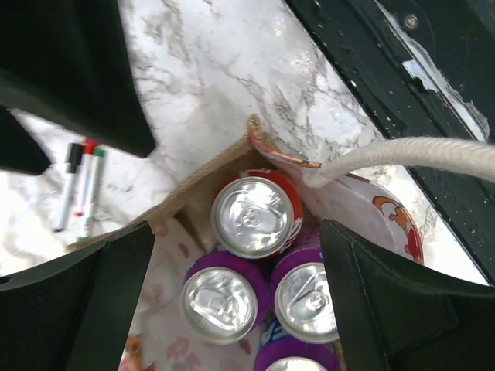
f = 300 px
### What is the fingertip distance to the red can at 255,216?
50 mm.

